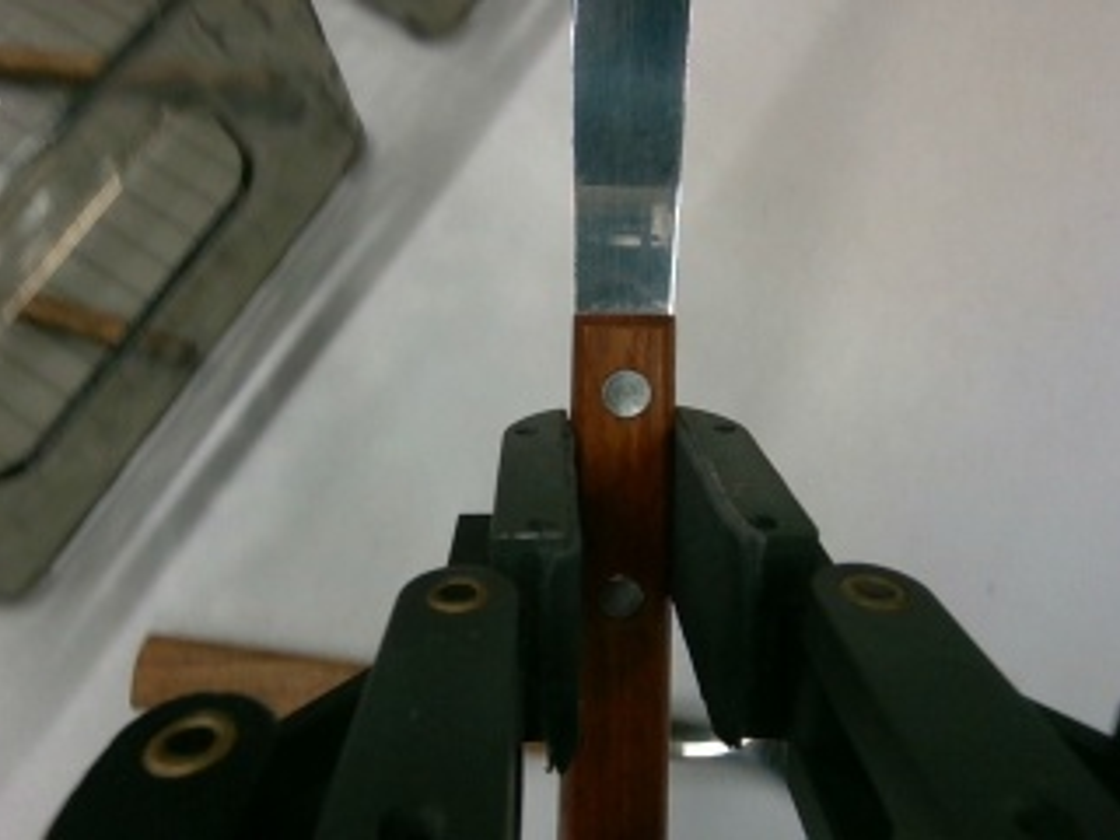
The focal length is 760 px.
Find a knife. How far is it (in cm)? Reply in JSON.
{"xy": [603, 355], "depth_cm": 9.1}
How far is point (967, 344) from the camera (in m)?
0.188
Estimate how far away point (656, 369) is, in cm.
9.1
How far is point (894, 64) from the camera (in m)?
0.207
